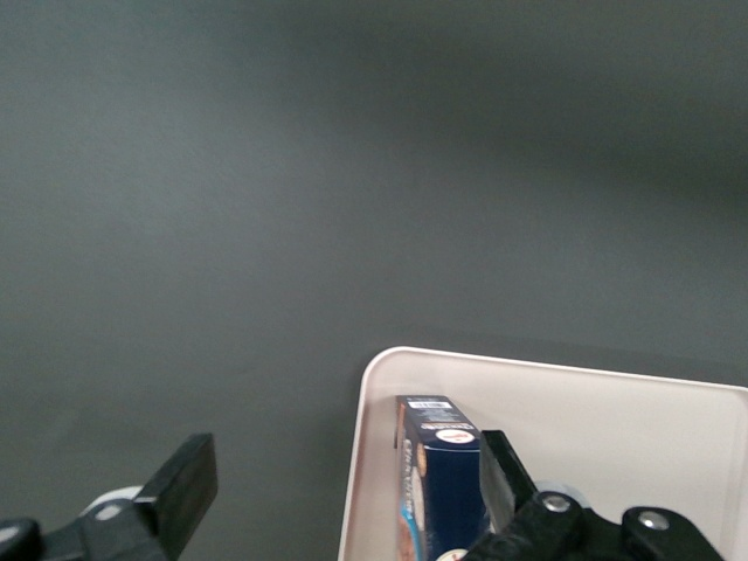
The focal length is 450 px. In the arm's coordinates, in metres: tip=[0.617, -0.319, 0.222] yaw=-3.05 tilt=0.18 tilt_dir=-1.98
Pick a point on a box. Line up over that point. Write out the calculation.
Box: at (443, 473)
Spot straight below the gripper: (338, 349)
Error right in the picture ≈ 0.055 m
Error up in the picture ≈ -0.050 m
Picture right, in the arm's axes = (cos(yaw), sin(yaw)) = (cos(-3.05), sin(-3.05)) = (-0.996, -0.091)
Picture up, in the arm's axes = (-sin(yaw), cos(yaw)) = (0.091, -0.996)
Move = error right × picture right + error up × picture up = 0.055 × (-0.996, -0.091) + (-0.050) × (0.091, -0.996) = (-0.059, 0.045) m
New position = tip + move = (0.617, -0.319) + (-0.059, 0.045) = (0.558, -0.274) m
Distance to move = √((-0.059)² + 0.045²) = 0.074 m
Already lined up (within 0.02 m)? 0.074 ≥ 0.02, so no
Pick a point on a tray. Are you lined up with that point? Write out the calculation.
Tray: at (608, 427)
Spot straight below the gripper: (338, 349)
Error right in the picture ≈ 0.230 m
Error up in the picture ≈ -0.072 m
Picture right, in the arm's axes = (cos(yaw), sin(yaw)) = (cos(-3.05), sin(-3.05)) = (-0.996, -0.091)
Picture up, in the arm's axes = (-sin(yaw), cos(yaw)) = (0.091, -0.996)
Move = error right × picture right + error up × picture up = 0.230 × (-0.996, -0.091) + (-0.072) × (0.091, -0.996) = (-0.236, 0.051) m
New position = tip + move = (0.617, -0.319) + (-0.236, 0.051) = (0.381, -0.268) m
Distance to move = √((-0.236)² + 0.051²) = 0.241 m
Lined up (within 0.02 m)? 0.241 ≥ 0.02, so no
